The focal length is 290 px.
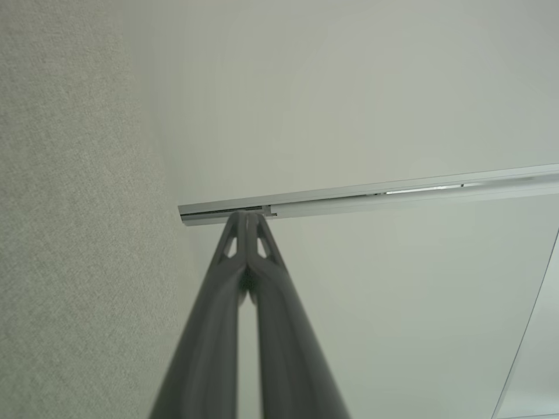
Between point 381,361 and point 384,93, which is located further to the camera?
point 381,361

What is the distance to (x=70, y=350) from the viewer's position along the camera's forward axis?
7.01 inches

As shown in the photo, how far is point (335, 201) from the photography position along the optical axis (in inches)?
30.47

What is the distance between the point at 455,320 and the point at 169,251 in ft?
3.057

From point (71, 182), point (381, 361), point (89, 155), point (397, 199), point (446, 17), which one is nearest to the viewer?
point (71, 182)

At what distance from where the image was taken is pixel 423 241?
820mm

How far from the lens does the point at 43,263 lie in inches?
6.45

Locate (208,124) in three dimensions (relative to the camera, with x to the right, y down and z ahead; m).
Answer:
(-0.165, -0.199, 0.647)

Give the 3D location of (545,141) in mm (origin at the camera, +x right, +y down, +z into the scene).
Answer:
(626, -160, 695)

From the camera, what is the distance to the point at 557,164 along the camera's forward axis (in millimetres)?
714

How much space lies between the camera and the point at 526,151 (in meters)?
0.706

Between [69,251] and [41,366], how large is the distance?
0.072 m

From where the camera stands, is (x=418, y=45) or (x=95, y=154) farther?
(x=418, y=45)

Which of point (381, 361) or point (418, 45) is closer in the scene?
point (418, 45)

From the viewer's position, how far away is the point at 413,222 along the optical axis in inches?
31.45

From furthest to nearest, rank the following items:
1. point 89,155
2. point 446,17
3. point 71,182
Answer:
point 446,17 → point 89,155 → point 71,182

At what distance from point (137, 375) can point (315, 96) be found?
588mm

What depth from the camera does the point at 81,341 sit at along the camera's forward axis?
0.189 meters

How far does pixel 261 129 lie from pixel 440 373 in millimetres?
1040

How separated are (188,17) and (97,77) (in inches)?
15.63

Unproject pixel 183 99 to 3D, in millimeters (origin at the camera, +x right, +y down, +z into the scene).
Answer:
(-215, -249, 618)

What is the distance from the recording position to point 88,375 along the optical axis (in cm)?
19.2

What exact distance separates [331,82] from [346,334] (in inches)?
30.93
